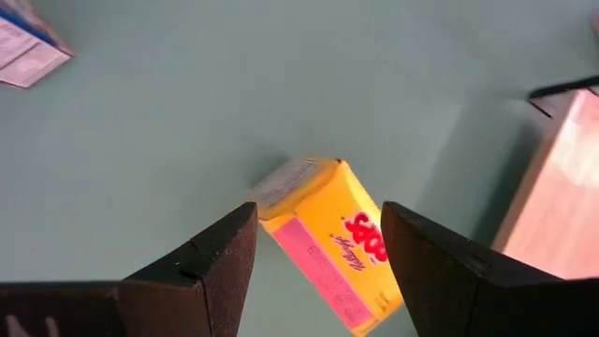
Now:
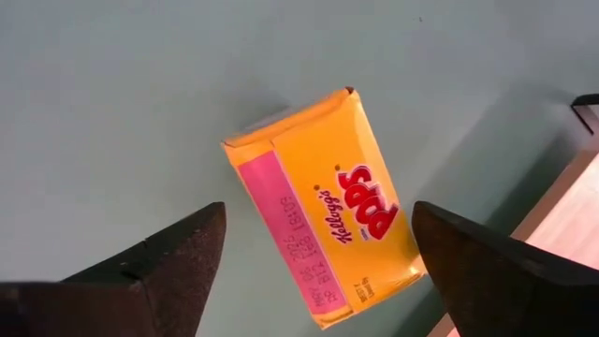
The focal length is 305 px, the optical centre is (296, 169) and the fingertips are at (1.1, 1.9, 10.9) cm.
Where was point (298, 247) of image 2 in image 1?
[327, 281]
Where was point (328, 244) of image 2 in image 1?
[348, 274]
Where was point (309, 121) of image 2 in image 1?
[315, 190]
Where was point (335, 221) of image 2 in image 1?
[350, 256]
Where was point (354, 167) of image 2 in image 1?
[354, 214]
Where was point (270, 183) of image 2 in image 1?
[298, 240]
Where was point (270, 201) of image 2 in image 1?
[300, 253]
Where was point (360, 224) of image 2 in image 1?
[368, 254]
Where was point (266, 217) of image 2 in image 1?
[300, 265]
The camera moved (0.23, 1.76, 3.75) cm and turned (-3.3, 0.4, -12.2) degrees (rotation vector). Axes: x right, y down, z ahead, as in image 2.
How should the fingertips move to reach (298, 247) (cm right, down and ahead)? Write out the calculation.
In image 1: (327, 281)
Lens distortion: small
With the camera's turn undone = (327, 281) rotated by (3.3, -0.4, 12.2) degrees = (302, 265)
Shift in y = 265 - 247 = 18 px
Pixels from centre = 265 - 169 = 96 px
Depth = (focal length · move down - pixels from centre · move ahead) / shift = (305 · 1.76 - 96 · 3.75) / 18 = (536.8 - 360) / 18 = 176.8 / 18 = 9.8 cm
Right of the camera = (x - centre x) · depth / focal length = (298 - 296) · 9.8 / 305 = 0.1 cm
Down from the camera = (y - centre y) · depth / focal length = (247 - 169) · 9.8 / 305 = 2.5 cm
From the fingertips = (right, down, depth) - fingertips = (0.1, 2.5, 9.8) - (1.1, 1.9, 10.9) = (-1.0, 0.6, -1.1) cm
Between the fingers? yes
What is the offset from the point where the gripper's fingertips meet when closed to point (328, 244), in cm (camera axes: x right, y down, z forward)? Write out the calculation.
In image 1: (348, 274)
Lens distortion: small
With the camera's turn undone = (348, 274) rotated by (3.3, -0.4, 12.2) degrees = (324, 263)
Shift in y = 263 - 244 = 19 px
Pixels from centre = 263 - 169 = 94 px
Depth = (focal length · move down - pixels from centre · move ahead) / shift = (305 · 1.76 - 94 · 3.75) / 19 = (536.8 - 352.5) / 19 = 184.3 / 19 = 9.7 cm
Right of the camera = (x - centre x) · depth / focal length = (328 - 296) · 9.7 / 305 = 1.0 cm
Down from the camera = (y - centre y) · depth / focal length = (244 - 169) · 9.7 / 305 = 2.4 cm
From the fingertips = (right, down, depth) - fingertips = (1.0, 2.4, 9.7) - (1.1, 1.9, 10.9) = (-0.1, 0.5, -1.2) cm
Between the fingers? yes
